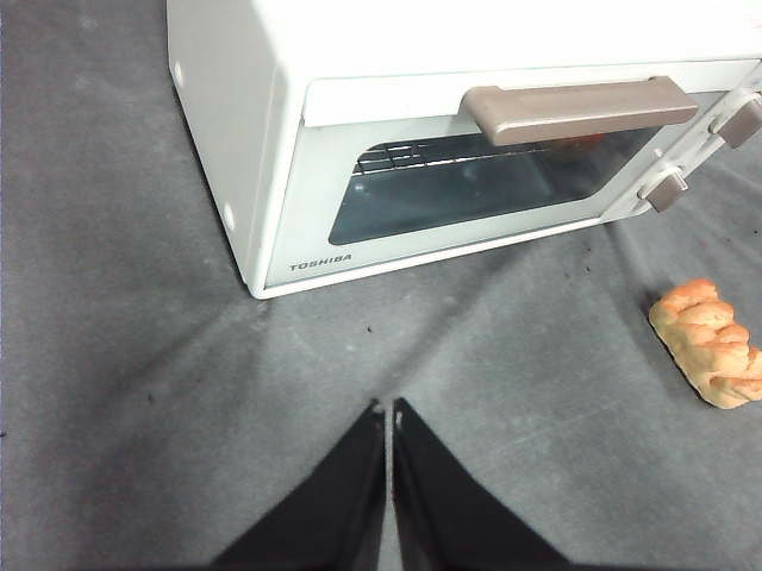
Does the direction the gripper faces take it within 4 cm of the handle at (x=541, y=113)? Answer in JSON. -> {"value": false}
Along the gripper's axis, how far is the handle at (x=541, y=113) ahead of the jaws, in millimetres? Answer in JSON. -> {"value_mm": 138}
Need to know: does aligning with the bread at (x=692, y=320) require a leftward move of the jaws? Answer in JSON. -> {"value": false}
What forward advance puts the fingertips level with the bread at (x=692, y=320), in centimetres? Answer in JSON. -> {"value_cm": 28.2}
